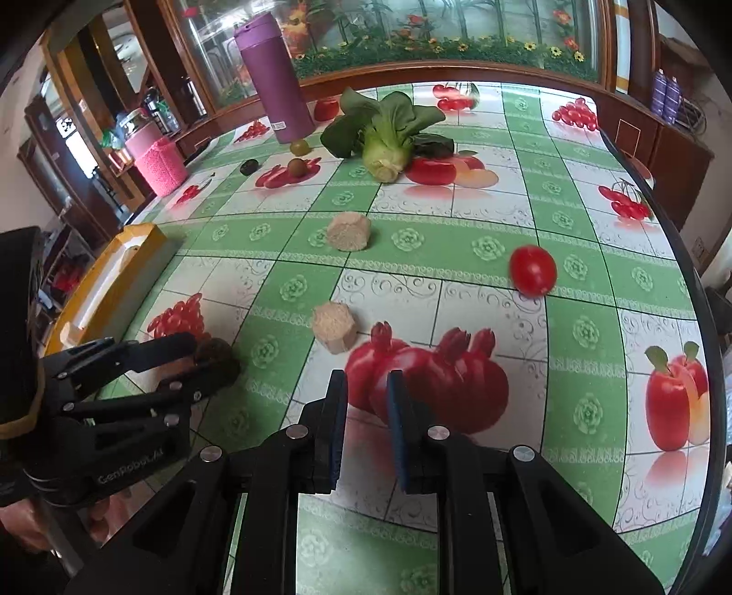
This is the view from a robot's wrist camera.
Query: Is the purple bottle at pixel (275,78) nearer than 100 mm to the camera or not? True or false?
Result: False.
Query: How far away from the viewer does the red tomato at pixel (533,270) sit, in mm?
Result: Approximately 135 mm.
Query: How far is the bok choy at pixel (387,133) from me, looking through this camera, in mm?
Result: Approximately 226 mm.
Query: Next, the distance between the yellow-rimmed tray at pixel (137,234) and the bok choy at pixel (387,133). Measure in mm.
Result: Approximately 327 mm.
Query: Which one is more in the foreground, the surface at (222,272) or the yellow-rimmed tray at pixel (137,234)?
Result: The surface at (222,272).
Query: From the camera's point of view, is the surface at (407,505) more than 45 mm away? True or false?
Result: True.
